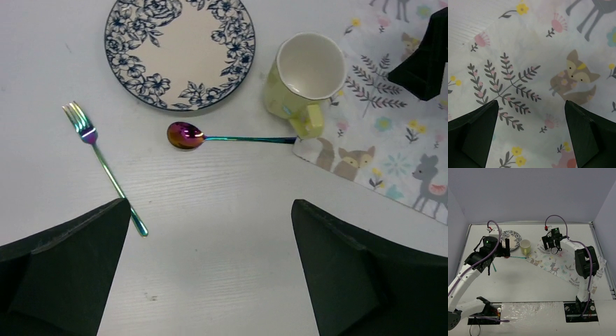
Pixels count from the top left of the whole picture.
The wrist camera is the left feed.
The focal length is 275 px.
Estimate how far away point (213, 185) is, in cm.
39.6
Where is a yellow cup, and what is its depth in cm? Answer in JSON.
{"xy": [306, 73], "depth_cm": 33.6}
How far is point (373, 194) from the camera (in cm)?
41.3
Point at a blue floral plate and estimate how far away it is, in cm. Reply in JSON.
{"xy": [180, 49], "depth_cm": 41.6}
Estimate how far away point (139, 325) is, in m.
0.362
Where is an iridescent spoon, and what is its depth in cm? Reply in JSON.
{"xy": [211, 136], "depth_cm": 40.3}
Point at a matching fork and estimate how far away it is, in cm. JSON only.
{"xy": [105, 168], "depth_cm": 38.4}
